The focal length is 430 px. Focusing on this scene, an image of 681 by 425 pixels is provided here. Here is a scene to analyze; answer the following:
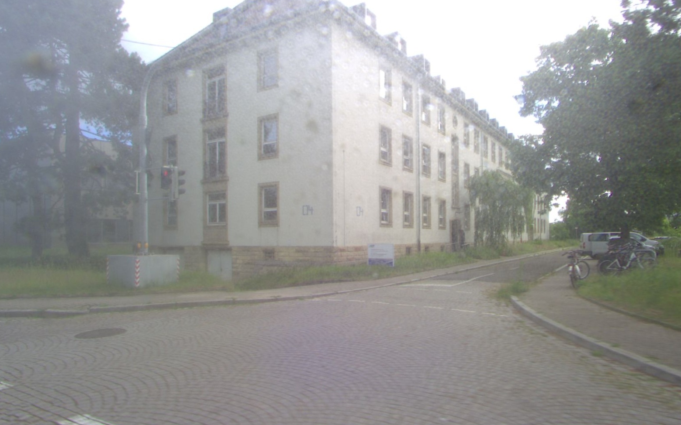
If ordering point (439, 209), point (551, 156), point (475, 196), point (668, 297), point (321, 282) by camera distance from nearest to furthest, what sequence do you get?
point (668, 297)
point (321, 282)
point (551, 156)
point (439, 209)
point (475, 196)

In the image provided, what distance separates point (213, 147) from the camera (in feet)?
89.3

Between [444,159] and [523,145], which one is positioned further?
[444,159]

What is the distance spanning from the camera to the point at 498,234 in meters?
34.8

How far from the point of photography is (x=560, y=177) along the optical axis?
887 inches

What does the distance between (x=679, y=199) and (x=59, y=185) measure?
30.1 meters

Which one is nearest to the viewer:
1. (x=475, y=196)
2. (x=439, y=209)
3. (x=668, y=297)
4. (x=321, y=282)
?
(x=668, y=297)

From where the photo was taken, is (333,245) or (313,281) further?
(333,245)

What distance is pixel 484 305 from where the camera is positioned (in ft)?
32.7

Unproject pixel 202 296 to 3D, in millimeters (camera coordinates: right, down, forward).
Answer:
(-3707, 2171, 11617)

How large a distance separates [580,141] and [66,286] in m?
13.8

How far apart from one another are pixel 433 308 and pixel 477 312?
1010mm

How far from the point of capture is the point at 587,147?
7623 mm

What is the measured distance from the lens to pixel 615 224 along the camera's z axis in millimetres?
22069

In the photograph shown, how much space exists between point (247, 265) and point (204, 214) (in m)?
4.53

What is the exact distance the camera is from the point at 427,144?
30.1m

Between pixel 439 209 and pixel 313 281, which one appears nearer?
pixel 313 281

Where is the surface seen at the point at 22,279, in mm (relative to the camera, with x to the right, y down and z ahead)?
(-9199, 1894, 12844)

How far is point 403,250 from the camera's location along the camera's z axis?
26.5 m

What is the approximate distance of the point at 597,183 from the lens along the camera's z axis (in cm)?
2256

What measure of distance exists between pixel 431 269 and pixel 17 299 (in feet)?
51.0

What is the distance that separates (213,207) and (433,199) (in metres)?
15.0

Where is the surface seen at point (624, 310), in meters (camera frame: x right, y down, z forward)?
(5.53, 1.82, 8.00)
